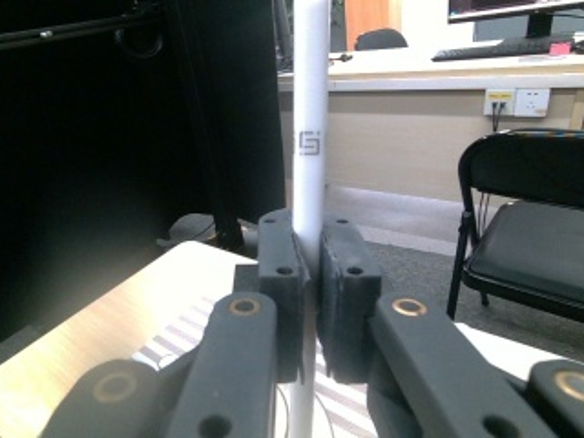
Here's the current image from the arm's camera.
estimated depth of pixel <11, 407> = 0.45 m.
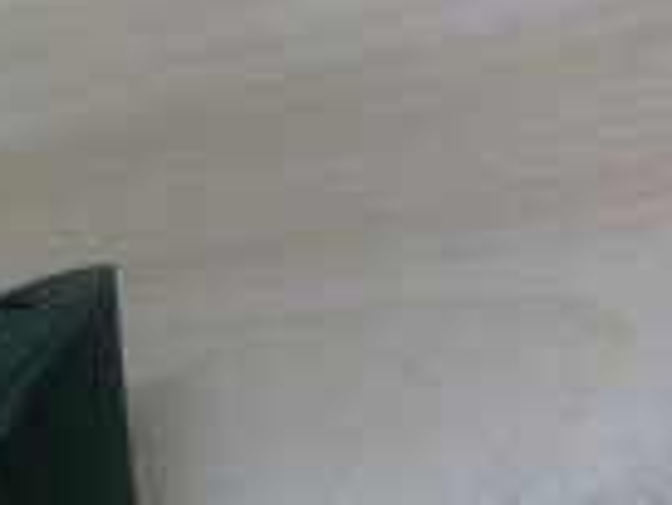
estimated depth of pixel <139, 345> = 0.11 m.
